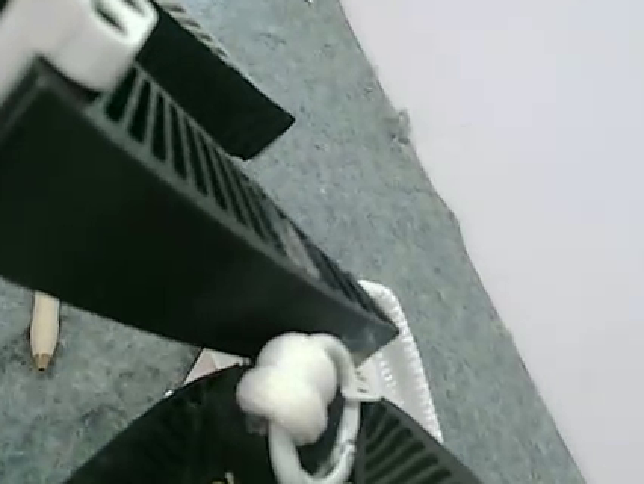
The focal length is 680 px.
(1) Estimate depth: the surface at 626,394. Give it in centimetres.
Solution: From where the picture was taken, the surface at 626,394 is about 46.0 cm away.
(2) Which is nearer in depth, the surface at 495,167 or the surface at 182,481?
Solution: The nearer to the camera, of the surface at 495,167 and the surface at 182,481, is the surface at 182,481.
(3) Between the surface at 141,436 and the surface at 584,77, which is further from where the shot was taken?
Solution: Depth comparison of the surface at 584,77 and the surface at 141,436: the farther is the surface at 584,77.
